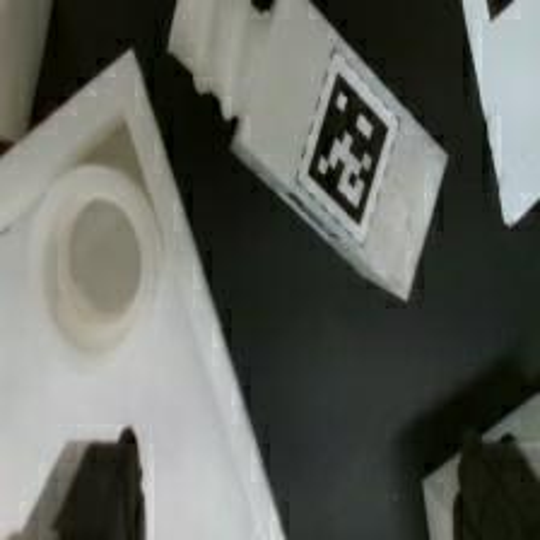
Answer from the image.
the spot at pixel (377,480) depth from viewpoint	16 cm.
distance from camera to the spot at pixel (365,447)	16 cm.
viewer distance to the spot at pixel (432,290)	16 cm.
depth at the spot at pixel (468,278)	16 cm.
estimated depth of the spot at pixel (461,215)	16 cm.
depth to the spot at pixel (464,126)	16 cm.
